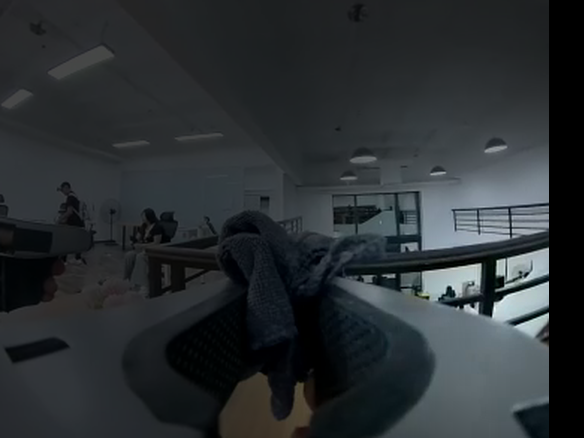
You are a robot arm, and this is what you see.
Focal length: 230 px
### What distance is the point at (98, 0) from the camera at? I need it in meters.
approximately 1.39 meters

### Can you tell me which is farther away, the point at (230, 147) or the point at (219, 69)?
the point at (230, 147)

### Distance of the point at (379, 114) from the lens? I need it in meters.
approximately 4.13 meters

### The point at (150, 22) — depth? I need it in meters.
approximately 0.79 meters

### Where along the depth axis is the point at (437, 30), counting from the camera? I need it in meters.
approximately 1.81 meters

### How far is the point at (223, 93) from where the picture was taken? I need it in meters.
approximately 1.58 meters

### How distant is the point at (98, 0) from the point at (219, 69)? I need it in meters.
approximately 2.05 meters

